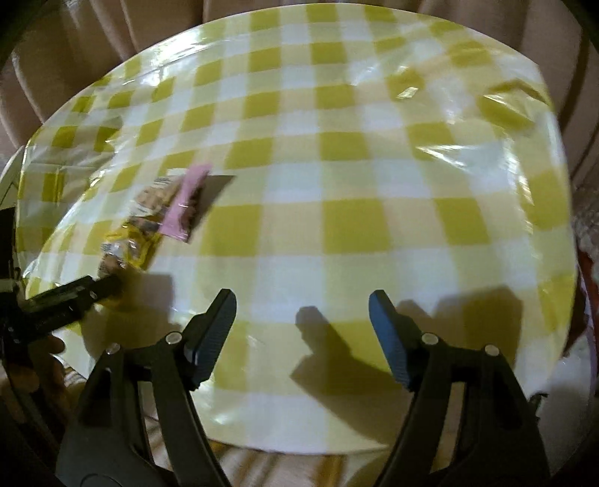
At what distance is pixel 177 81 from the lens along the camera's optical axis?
33.8cm

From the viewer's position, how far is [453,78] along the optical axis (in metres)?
0.193

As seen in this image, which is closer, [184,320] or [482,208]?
[184,320]

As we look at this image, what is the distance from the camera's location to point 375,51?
0.284m

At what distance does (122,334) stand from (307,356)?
179mm

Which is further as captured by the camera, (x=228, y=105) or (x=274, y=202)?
(x=228, y=105)

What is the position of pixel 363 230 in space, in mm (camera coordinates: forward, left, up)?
(192, -51, 3)

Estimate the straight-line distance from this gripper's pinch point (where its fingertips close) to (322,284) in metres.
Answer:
0.044

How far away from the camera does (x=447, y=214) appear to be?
190 mm

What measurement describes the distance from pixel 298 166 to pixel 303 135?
58 millimetres

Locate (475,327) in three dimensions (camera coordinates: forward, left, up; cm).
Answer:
(13.5, -13.7, -7.4)

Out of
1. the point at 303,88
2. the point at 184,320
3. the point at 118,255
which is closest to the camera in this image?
the point at 184,320

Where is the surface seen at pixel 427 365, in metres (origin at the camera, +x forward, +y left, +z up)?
(0.059, -0.041, -0.043)

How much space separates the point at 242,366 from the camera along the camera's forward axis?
143 mm

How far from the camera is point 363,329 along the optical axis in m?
0.150

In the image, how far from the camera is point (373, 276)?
0.170m

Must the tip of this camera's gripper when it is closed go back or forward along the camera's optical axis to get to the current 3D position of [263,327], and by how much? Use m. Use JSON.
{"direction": "forward", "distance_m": 0.029}

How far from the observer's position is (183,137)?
305 mm

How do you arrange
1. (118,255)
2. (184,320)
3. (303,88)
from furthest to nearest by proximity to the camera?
1. (303,88)
2. (118,255)
3. (184,320)

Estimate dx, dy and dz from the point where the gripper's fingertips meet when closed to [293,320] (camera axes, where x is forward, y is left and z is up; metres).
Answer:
(0.030, 0.008, -0.026)

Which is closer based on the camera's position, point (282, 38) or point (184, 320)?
point (184, 320)

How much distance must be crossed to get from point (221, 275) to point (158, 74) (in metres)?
0.483

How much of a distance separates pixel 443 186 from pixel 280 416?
255 millimetres

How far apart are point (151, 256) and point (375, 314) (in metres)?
0.214

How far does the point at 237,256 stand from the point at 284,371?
0.333 feet

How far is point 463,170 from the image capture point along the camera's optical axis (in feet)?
0.674

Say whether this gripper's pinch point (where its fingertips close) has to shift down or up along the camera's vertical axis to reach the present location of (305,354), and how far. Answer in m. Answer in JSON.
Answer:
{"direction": "down", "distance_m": 0.047}
